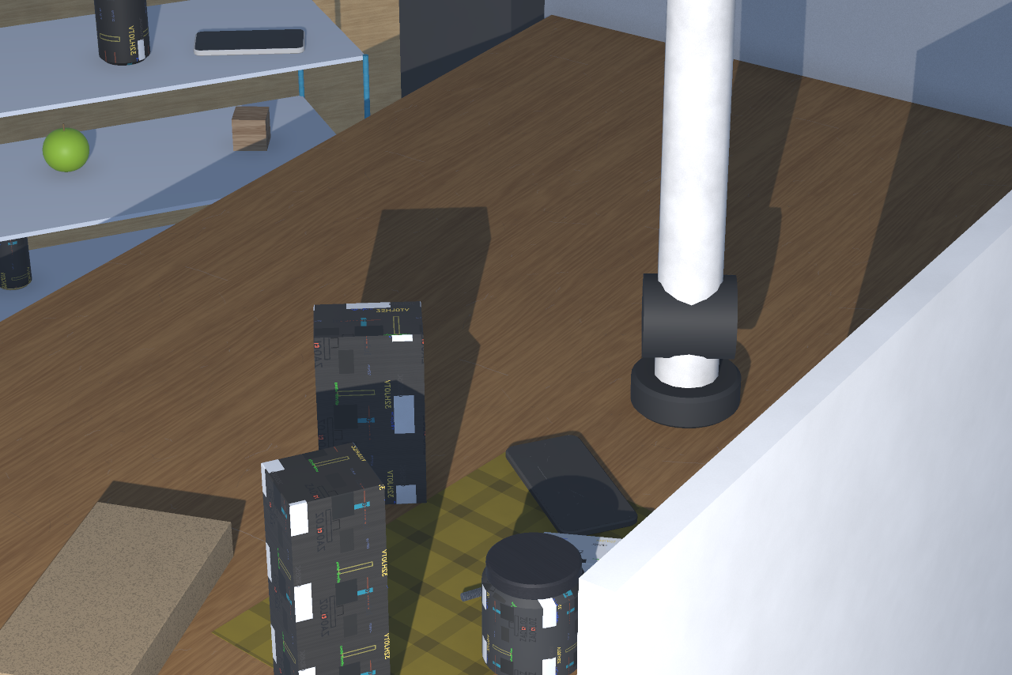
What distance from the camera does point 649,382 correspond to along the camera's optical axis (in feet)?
7.443

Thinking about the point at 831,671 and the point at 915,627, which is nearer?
the point at 831,671

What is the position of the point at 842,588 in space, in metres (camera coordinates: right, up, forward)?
(0.194, -0.145, 1.325)

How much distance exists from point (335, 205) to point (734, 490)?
1596 millimetres

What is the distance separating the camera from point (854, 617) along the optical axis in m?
1.356

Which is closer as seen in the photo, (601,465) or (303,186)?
(601,465)

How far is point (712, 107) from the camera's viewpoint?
213.8 centimetres

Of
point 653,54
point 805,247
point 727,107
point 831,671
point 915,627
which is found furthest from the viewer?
point 653,54

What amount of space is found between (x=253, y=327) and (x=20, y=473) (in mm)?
346

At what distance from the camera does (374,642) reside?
6.023 feet

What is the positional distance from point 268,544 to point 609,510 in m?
0.408

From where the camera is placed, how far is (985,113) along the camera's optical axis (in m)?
2.909

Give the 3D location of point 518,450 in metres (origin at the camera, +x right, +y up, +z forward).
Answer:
(0.012, -0.108, 2.209)

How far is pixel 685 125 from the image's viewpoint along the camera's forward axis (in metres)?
2.145

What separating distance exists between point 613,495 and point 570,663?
271mm

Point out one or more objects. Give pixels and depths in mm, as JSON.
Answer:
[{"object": "phone", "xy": [571, 486], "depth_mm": 2153}, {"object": "jar", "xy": [530, 605], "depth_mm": 1860}]

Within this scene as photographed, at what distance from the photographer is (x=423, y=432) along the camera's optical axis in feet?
6.905

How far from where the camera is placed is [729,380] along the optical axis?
227.3 centimetres
